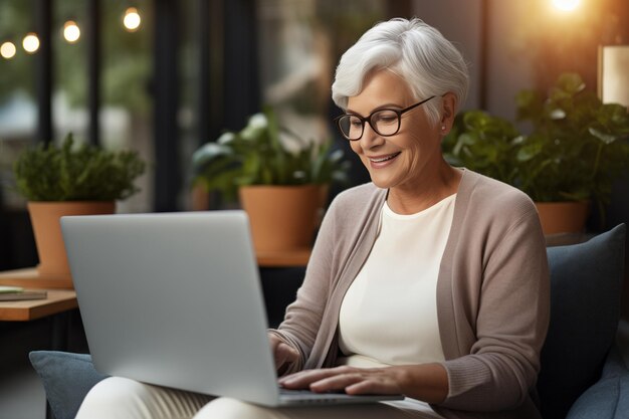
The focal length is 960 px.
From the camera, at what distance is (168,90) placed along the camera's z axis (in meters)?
6.27

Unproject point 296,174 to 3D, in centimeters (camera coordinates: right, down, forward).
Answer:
(-7, -13, 361)

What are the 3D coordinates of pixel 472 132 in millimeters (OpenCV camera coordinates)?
(472, -231, 2879)

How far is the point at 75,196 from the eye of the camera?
279cm

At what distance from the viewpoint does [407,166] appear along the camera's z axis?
1.97 meters

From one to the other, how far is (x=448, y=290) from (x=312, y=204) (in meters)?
1.81

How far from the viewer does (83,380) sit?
79.4 inches

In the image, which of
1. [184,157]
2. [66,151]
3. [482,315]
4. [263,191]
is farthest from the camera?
[184,157]

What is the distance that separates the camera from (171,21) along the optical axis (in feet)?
20.9

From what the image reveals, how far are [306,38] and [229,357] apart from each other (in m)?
6.51

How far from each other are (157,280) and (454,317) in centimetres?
61

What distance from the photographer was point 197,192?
6.39 m

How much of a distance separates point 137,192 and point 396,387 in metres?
1.57

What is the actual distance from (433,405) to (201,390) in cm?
44

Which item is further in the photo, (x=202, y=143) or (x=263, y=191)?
(x=202, y=143)

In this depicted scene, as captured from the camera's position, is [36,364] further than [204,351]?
Yes

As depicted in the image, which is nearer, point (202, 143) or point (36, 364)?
point (36, 364)

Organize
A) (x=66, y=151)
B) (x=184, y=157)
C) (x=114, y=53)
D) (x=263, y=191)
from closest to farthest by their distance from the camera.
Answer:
(x=66, y=151) → (x=263, y=191) → (x=114, y=53) → (x=184, y=157)

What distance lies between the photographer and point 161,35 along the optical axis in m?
6.28

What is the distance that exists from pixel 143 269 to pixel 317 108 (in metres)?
6.18

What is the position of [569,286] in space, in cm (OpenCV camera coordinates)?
(58, 18, 220)

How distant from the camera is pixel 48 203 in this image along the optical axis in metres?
2.78

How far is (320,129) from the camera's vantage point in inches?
303
